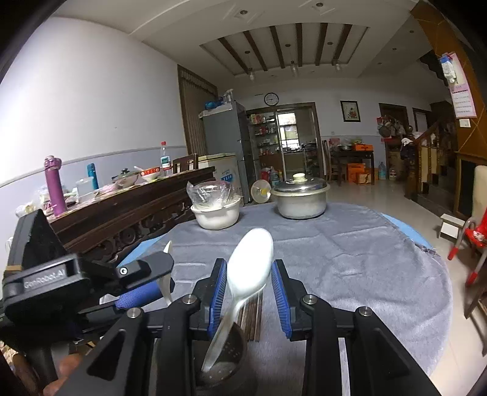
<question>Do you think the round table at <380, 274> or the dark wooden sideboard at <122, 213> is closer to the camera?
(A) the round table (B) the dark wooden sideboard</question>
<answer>A</answer>
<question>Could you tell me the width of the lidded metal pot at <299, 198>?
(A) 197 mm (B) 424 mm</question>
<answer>A</answer>
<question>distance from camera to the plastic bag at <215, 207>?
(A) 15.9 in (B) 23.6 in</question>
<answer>B</answer>
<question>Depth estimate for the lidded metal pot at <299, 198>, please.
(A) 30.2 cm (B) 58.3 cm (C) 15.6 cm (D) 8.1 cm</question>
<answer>B</answer>
